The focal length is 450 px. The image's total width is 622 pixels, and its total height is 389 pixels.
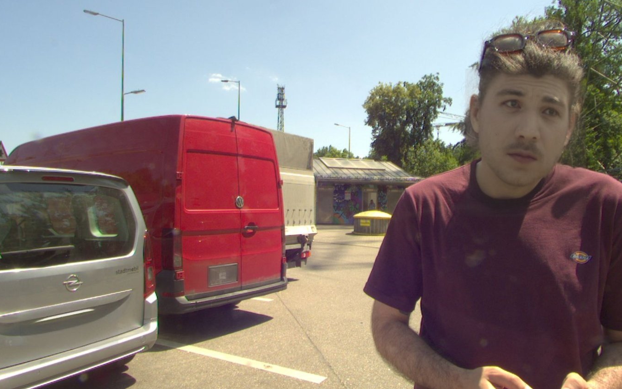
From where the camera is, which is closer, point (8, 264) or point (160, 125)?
point (8, 264)

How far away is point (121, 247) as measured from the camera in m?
3.71

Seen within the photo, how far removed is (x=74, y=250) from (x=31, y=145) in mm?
4877

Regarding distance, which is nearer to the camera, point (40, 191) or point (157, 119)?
point (40, 191)

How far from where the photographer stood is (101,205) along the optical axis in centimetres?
362

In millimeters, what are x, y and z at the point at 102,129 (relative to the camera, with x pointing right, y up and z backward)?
(-2854, 808, -5834)

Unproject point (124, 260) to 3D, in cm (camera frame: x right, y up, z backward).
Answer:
(-163, -53, -370)

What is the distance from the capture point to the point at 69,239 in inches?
132

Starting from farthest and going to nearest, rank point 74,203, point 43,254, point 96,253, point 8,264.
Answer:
point 74,203 > point 96,253 > point 43,254 > point 8,264

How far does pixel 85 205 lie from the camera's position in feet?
13.8

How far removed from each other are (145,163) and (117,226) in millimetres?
1493

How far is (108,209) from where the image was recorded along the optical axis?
3.64 meters

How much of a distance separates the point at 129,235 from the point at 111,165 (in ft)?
6.88

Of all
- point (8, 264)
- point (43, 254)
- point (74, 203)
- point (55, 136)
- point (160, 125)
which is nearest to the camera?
point (8, 264)

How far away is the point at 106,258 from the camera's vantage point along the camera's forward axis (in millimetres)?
3510

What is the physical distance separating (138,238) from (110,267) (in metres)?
0.38

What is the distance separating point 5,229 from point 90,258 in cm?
60

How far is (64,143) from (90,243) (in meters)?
3.64

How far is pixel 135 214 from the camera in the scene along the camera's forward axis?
3803mm

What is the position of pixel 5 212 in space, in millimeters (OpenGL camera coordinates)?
(-2335, -129, -3292)

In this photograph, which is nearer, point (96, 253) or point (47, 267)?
point (47, 267)

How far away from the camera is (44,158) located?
6.71 metres

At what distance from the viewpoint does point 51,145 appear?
662 cm
